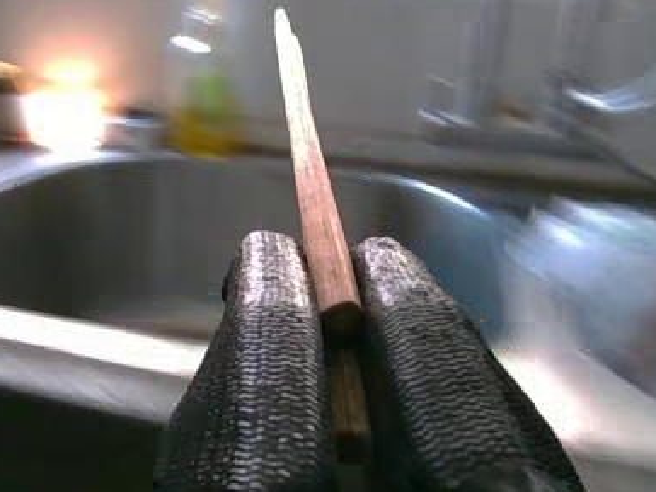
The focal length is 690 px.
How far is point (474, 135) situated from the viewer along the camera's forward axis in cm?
68.3

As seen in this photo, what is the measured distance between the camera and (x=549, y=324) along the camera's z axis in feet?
1.355

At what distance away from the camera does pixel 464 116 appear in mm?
679

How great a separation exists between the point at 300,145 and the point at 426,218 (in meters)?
0.591

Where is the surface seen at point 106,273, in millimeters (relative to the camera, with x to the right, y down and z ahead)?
(-251, 31, 769)

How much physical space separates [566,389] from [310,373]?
30.0 cm

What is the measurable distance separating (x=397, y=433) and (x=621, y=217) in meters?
0.422

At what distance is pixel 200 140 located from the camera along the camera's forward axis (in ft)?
2.597

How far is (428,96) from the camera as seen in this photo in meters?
0.784

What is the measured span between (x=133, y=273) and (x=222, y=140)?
18.6cm

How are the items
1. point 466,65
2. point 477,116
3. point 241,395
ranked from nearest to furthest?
1. point 241,395
2. point 477,116
3. point 466,65

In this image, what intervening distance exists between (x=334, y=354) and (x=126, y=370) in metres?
0.246

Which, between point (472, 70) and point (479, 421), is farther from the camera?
point (472, 70)

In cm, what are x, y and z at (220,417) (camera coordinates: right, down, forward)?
(-1.0, 1.5, 6.2)

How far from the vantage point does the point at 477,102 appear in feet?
2.188

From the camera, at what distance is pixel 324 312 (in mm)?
86

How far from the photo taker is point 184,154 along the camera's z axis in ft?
2.615

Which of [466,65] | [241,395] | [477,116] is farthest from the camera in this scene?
[466,65]

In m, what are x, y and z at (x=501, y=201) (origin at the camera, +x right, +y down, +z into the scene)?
(0.167, -0.044, 0.691)

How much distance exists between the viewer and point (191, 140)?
793mm

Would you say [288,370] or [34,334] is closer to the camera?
[288,370]

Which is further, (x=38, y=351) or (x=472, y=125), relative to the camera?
(x=472, y=125)

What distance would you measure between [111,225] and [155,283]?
0.094m
